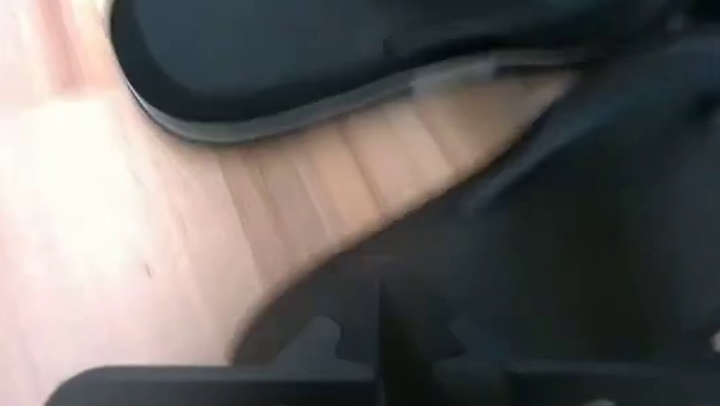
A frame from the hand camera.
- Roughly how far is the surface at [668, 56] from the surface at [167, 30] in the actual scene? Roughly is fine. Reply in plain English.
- As the crow flies, the surface at [668, 56] to the surface at [167, 30] is 0.22 metres.
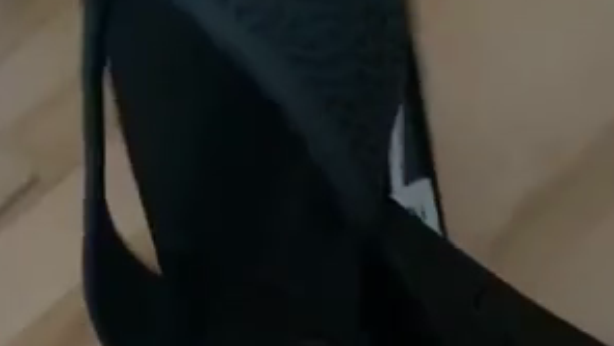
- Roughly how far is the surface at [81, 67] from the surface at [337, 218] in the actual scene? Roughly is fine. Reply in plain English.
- As the crow flies, the surface at [81, 67] to the surface at [337, 218] is 0.24 metres.
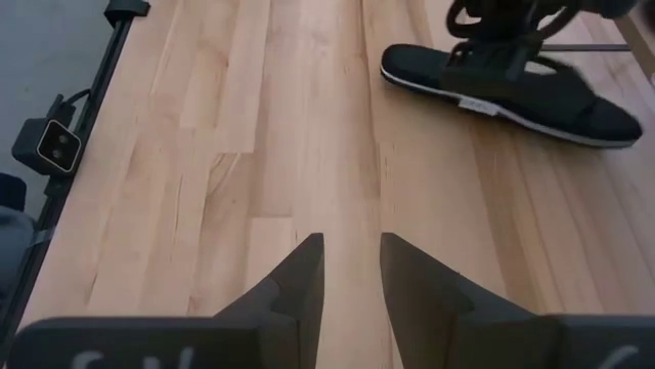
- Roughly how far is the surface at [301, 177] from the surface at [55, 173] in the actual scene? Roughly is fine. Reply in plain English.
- As the crow flies, the surface at [301, 177] to the surface at [55, 173] is 0.26 metres.
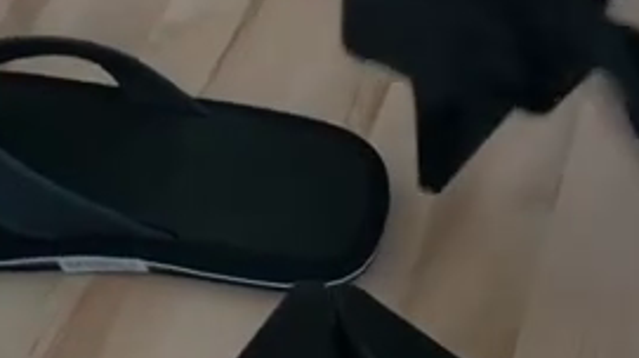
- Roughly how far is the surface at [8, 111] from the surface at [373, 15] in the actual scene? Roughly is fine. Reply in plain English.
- As the crow flies, the surface at [8, 111] to the surface at [373, 15] is 0.24 metres.
